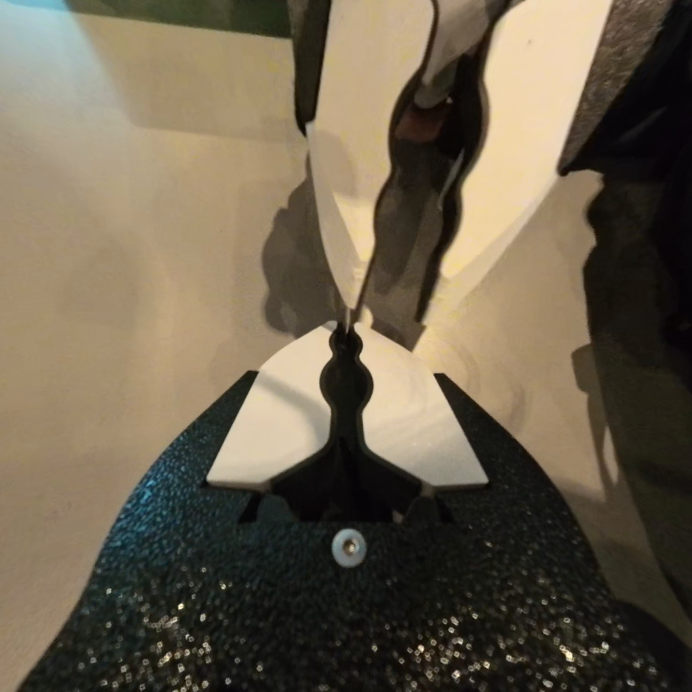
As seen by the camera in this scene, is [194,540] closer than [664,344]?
Yes

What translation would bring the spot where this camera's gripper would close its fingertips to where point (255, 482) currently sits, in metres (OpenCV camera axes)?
(-0.020, 0.039, -0.080)

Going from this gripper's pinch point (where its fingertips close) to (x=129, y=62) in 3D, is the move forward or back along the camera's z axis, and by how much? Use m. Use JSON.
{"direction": "forward", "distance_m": 0.043}

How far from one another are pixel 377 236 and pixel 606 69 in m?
0.103

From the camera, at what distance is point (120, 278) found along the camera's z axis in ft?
0.490

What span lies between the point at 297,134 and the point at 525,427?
211 millimetres

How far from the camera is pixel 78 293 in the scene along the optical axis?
14.6 cm

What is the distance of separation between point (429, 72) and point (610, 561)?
0.211 meters

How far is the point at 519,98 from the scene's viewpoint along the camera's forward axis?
77 millimetres

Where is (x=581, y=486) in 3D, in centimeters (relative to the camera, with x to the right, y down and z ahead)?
(11.0, 6.5, 13.5)

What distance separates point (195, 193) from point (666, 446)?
0.914 feet

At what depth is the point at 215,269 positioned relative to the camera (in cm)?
15.4

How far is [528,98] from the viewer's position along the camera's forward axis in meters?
0.076

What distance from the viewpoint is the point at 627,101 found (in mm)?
162

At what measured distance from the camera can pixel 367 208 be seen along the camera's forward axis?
0.086m

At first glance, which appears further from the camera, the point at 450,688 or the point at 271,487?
the point at 271,487

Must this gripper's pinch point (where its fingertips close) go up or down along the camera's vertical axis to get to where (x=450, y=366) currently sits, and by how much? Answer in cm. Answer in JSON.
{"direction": "down", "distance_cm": 1.9}

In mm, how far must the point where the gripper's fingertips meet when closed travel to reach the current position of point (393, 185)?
97

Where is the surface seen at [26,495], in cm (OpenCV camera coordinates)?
(-13.4, 6.3, 12.2)

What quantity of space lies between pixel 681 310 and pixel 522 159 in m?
0.153

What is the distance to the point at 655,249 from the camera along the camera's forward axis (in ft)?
0.564

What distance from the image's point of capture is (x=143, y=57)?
18.9 cm

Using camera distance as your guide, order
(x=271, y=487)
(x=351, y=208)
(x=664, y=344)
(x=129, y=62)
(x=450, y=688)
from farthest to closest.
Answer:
1. (x=129, y=62)
2. (x=664, y=344)
3. (x=351, y=208)
4. (x=271, y=487)
5. (x=450, y=688)

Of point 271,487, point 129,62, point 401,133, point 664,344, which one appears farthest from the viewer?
point 129,62

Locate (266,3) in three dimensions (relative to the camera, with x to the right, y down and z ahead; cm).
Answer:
(-5.7, -24.6, 20.9)

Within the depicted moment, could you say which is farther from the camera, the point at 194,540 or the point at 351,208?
the point at 351,208

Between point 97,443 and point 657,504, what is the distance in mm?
256
